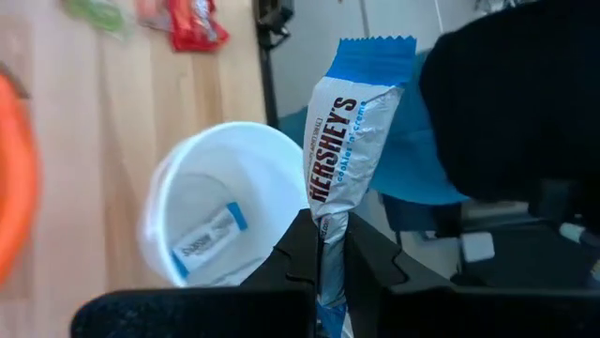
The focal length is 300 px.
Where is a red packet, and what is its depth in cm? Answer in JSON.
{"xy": [199, 36], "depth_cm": 33.6}
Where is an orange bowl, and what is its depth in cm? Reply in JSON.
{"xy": [20, 182], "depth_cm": 12.4}
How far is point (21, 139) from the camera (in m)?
0.125
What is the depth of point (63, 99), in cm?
25.1
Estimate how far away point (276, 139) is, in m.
0.256
